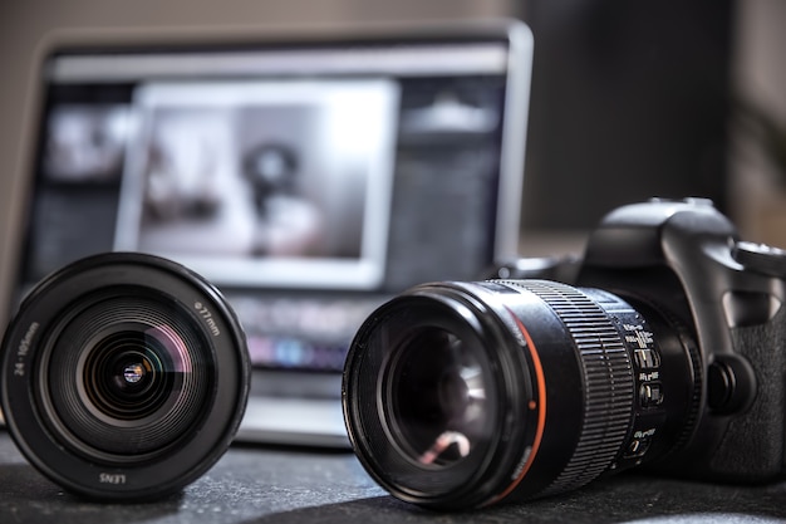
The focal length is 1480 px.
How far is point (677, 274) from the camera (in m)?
0.649
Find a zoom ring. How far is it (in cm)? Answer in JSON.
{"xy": [595, 381], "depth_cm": 55.1}
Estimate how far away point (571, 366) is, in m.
0.544
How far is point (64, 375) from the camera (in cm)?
55.7
